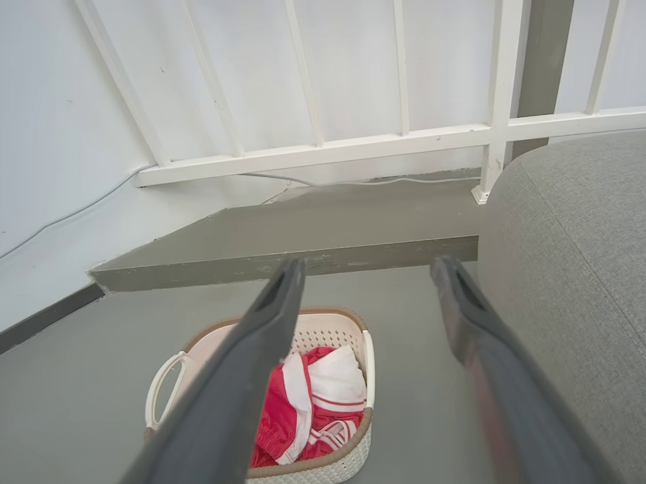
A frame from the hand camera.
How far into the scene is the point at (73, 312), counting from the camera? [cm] About 88.0 cm.
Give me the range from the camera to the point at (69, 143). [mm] About 744 mm.
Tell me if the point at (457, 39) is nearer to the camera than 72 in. Yep.
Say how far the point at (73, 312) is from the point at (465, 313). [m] About 1.051 m.
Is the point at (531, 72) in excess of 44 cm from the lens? Yep.
